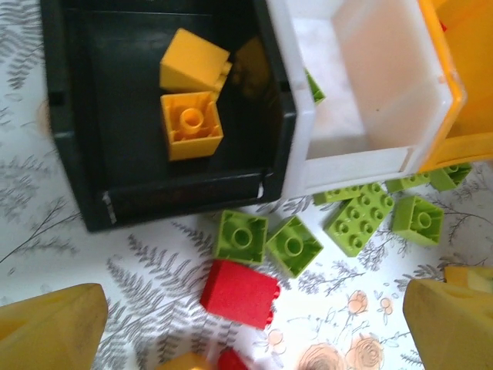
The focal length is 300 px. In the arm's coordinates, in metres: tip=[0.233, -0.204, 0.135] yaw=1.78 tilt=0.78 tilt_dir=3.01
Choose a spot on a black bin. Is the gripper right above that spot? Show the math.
Black bin: at (69, 154)
Going straight down, the gripper lands at: (198, 281)
Gap right in the image ≈ -0.070 m
Gap up in the image ≈ 0.059 m
Image right, in the arm's axes = (cos(yaw), sin(yaw)) = (cos(1.78), sin(1.78)) = (-0.208, 0.978)
Image up, in the arm's axes = (-sin(yaw), cos(yaw)) = (-0.978, -0.208)
Move = gap right × image right + gap up × image up = -0.070 × (-0.208, 0.978) + 0.059 × (-0.978, -0.208) = (-0.043, -0.081) m
Goal = tip + move = (0.233, -0.204) + (-0.043, -0.081) = (0.190, -0.285) m
Distance to move = √((-0.043)² + (-0.081)²) = 0.092 m
Lined up (within 0.02 m)? 0.092 ≥ 0.02, so no
